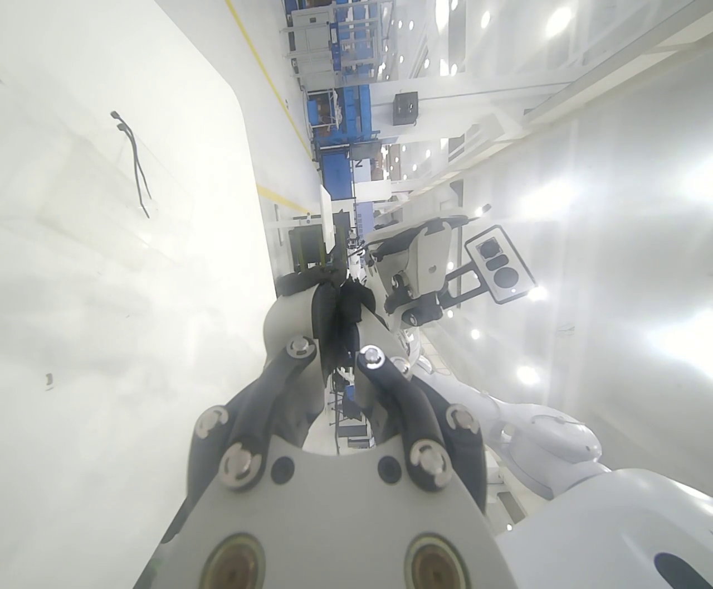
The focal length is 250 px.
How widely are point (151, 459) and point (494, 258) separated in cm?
39.2

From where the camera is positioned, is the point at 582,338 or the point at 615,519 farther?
the point at 582,338

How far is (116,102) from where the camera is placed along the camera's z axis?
0.259 metres

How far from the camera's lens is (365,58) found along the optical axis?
14.194 ft

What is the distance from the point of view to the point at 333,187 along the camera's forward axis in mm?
5961

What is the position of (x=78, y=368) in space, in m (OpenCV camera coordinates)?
(-0.214, 0.062, 0.201)

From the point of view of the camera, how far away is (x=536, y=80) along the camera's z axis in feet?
12.521

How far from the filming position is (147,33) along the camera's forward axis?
31.0 cm

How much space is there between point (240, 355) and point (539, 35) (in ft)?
18.764

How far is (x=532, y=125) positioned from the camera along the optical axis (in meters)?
4.012

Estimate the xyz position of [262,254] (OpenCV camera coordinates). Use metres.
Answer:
(-0.201, -0.096, 0.622)

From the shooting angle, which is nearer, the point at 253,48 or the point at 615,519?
the point at 615,519

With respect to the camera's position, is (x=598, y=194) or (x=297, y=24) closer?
(x=598, y=194)

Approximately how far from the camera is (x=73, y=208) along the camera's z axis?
0.684 feet

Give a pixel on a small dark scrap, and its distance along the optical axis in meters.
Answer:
(48, 379), 0.181 meters

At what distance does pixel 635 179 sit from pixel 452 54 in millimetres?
3737

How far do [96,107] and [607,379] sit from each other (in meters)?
4.805

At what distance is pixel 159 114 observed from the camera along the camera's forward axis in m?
0.320
